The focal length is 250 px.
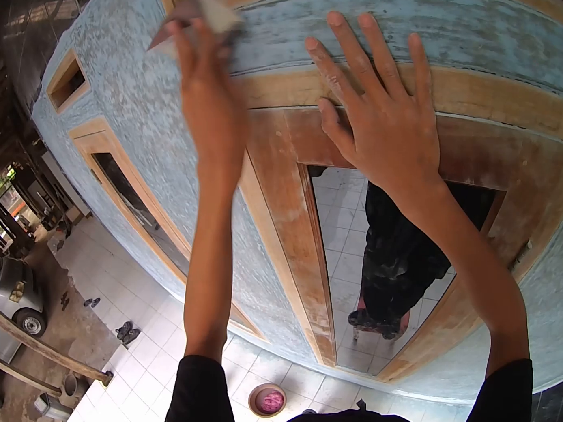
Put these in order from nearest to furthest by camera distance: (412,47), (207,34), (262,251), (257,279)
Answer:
(412,47) < (207,34) < (262,251) < (257,279)

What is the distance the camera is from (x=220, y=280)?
29.4 cm

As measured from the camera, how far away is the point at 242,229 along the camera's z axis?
1.612ft

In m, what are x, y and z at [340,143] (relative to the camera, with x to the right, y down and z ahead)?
(0.056, -0.062, 0.222)

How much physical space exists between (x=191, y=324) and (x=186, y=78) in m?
0.304

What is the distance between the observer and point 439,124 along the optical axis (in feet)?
0.613

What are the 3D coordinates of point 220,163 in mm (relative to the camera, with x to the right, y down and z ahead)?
(-59, -46, 235)

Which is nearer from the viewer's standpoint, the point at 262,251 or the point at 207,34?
the point at 207,34

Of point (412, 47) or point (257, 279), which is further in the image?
point (257, 279)

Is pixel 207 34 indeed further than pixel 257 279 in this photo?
No

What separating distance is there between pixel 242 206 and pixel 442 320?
0.475 metres

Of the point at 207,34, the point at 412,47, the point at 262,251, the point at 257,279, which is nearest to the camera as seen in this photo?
the point at 412,47

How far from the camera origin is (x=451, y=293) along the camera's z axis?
1.113 ft

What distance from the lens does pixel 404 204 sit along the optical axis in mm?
215

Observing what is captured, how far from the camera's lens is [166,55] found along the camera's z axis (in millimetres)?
255

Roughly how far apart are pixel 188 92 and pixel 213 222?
13.7cm

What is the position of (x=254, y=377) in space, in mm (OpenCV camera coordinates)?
(-196, 1414, 1768)

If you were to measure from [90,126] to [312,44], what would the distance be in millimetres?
650

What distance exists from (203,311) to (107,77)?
439mm

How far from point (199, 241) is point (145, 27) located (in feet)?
0.964

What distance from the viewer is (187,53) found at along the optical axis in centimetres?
20.7

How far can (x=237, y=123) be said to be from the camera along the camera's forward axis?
22.9cm

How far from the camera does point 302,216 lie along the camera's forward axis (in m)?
0.373
